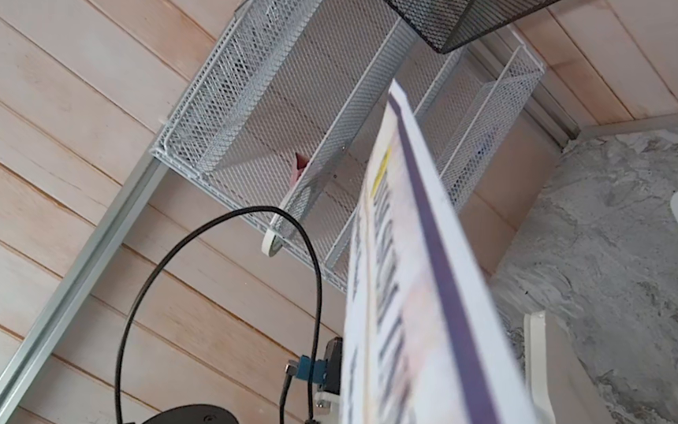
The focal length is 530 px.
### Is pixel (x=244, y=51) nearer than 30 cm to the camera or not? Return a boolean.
False

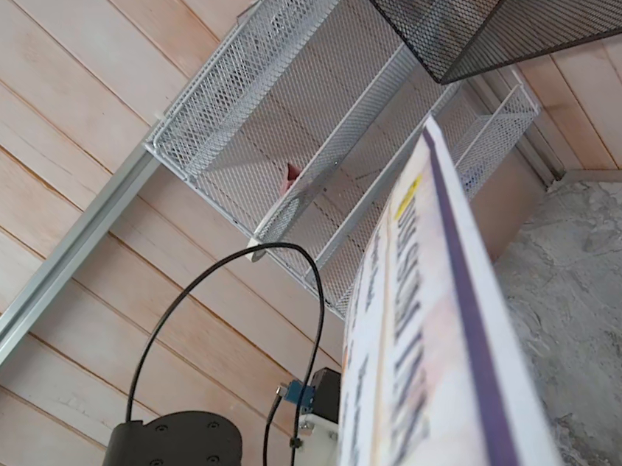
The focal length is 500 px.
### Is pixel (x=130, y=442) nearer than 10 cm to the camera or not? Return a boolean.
False

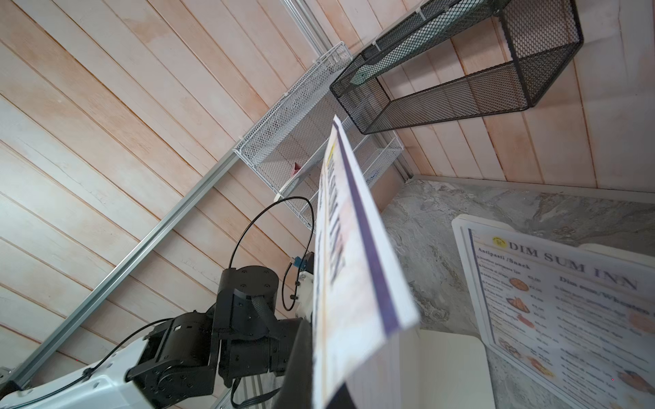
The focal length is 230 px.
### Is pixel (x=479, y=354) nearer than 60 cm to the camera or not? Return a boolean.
True

